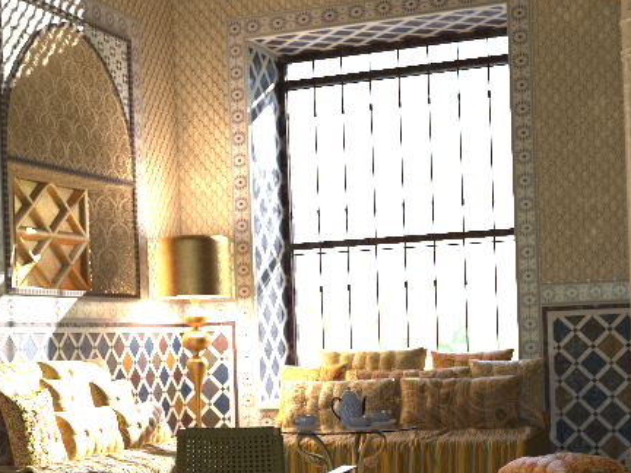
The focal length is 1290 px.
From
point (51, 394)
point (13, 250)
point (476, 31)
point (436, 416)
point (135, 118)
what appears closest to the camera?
point (51, 394)

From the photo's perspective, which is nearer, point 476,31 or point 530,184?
point 530,184

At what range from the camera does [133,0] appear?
13.6 metres

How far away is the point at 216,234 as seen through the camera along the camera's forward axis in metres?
14.1

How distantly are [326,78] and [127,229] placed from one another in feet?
10.3

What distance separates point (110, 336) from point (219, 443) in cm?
577

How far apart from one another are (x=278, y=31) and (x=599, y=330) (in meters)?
4.63

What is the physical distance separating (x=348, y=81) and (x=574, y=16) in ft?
9.28

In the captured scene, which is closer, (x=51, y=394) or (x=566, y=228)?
(x=51, y=394)

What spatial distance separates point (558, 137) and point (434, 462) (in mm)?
3489

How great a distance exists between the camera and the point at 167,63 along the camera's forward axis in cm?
1428

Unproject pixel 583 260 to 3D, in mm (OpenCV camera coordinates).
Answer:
(2602, 247, 12814)

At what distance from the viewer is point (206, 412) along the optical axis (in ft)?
46.1

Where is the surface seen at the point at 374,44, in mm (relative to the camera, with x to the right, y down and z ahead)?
(644, -2114, 14702)

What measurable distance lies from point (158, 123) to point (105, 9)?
1.47 meters

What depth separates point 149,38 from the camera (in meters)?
13.9

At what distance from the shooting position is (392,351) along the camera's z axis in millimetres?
13222

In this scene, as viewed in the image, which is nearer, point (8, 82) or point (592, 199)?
point (8, 82)

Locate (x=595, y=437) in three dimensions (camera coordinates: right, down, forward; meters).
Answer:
(2.72, 1.96, 12.66)

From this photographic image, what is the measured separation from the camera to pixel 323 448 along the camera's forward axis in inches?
397

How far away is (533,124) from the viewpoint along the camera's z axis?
42.9 feet

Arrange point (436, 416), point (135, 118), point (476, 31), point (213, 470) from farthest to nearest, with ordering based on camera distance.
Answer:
point (476, 31) → point (135, 118) → point (436, 416) → point (213, 470)

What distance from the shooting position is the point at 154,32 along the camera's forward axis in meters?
14.0
